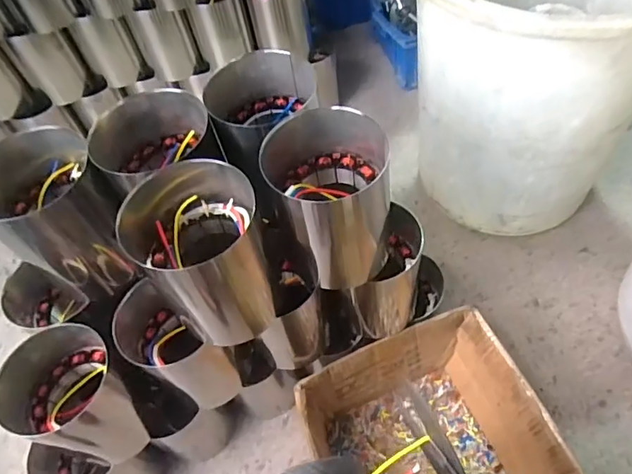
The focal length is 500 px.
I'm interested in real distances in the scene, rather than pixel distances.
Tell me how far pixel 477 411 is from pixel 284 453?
0.991 ft

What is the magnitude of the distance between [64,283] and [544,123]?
643mm

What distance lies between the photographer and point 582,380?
0.77m

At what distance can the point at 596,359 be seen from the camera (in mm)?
784

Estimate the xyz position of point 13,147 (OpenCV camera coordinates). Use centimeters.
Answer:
(-31.4, -9.3, 53.7)

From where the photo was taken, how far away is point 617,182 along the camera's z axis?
38.26 inches

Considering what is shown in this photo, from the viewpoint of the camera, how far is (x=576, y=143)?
727mm

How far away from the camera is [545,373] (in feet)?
2.59

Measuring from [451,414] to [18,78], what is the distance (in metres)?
1.04

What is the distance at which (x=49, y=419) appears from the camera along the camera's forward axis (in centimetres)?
58.6

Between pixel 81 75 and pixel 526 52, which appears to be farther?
pixel 81 75

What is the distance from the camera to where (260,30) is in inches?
39.90

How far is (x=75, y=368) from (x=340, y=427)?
1.254 feet

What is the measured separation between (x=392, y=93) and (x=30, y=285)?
88.3 cm

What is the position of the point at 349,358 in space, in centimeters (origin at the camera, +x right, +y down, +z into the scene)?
(4.9, 17.2, 70.5)

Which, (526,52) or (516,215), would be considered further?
(516,215)

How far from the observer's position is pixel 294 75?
0.58 m

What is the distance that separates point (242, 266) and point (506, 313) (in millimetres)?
552

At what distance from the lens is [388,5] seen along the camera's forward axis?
1.07 meters

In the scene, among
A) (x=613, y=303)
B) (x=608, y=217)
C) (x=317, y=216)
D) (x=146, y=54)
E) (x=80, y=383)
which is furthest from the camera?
(x=146, y=54)

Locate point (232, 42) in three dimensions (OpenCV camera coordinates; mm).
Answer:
(-171, -401, 1040)

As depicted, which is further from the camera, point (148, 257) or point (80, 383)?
point (80, 383)

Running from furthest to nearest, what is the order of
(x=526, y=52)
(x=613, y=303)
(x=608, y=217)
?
(x=608, y=217)
(x=613, y=303)
(x=526, y=52)
